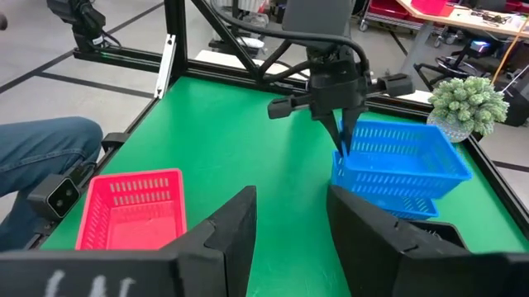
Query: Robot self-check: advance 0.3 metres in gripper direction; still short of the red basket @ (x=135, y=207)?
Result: Nope
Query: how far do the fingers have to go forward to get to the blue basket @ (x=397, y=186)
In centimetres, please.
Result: 22.8 centimetres
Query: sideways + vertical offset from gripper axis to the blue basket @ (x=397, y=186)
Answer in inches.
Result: Right 6.6 inches / down 4.6 inches
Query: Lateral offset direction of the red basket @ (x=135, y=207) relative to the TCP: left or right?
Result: Left
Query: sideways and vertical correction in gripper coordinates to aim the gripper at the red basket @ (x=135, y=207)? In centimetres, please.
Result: Left 19.8 centimetres / down 15.4 centimetres
